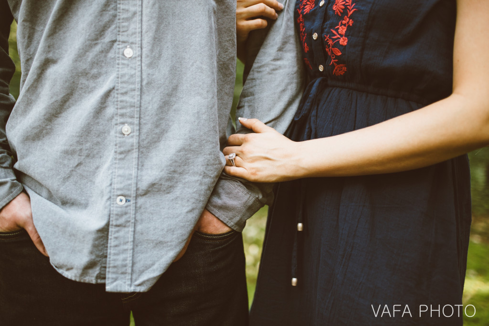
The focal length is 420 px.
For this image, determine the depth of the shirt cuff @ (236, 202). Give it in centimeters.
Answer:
67.1 cm
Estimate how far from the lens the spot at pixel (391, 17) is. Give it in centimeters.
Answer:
60.8 cm
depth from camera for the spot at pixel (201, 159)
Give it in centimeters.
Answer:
63.0 cm
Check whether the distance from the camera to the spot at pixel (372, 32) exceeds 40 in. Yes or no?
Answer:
No
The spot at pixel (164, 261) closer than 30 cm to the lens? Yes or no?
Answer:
No
